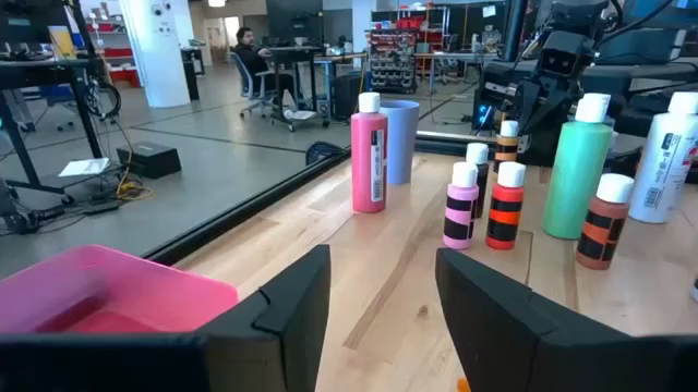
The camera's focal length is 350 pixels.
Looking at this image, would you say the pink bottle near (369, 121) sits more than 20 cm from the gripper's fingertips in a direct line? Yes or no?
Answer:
Yes.
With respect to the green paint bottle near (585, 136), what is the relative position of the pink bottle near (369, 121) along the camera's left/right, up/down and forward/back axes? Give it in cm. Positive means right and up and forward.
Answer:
(-23.2, +3.0, +6.6)
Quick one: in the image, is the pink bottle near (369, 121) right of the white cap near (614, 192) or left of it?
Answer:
left
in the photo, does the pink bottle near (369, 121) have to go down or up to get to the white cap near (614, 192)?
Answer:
down
